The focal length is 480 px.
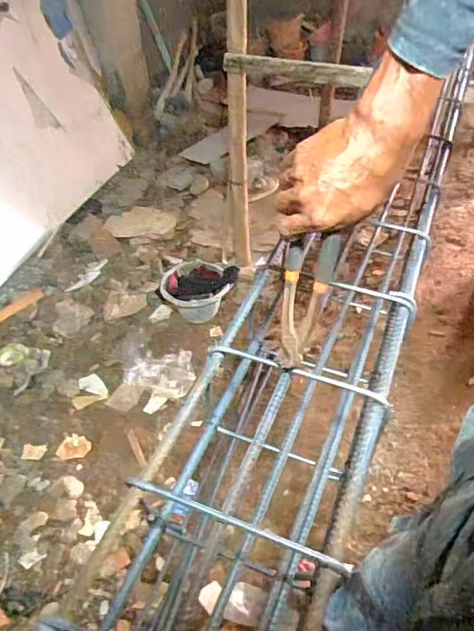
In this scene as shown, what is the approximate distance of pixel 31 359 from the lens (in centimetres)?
176.8

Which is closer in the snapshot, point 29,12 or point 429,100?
point 429,100

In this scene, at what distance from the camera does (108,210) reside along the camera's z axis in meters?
2.500

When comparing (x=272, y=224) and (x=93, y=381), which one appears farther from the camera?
(x=272, y=224)

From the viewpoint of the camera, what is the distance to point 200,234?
2222mm

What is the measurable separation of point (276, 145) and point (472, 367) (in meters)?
1.707

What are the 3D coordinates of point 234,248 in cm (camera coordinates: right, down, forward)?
(-1.1, -29.4, 209.2)

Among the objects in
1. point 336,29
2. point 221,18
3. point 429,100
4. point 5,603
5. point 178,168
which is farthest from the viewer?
point 178,168

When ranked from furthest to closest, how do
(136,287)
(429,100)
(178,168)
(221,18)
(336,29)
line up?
(178,168), (221,18), (136,287), (336,29), (429,100)

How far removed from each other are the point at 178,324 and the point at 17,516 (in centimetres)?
83.0

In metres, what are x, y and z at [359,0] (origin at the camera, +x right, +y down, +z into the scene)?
(0.348, -0.899, 1.355)

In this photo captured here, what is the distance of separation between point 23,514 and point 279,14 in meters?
1.632

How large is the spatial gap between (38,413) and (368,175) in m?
1.496

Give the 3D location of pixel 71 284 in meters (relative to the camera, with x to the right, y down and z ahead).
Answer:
(-0.723, -0.135, 2.070)

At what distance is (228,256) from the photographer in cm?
209.7

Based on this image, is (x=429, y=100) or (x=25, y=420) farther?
(x=25, y=420)

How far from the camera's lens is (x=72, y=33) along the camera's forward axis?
7.644 feet

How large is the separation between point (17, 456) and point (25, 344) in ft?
1.585

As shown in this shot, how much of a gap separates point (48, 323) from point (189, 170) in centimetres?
133.8

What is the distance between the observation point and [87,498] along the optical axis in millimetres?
1359

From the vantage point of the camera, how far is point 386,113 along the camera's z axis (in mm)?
372

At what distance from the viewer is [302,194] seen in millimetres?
428

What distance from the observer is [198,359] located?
170.7 centimetres
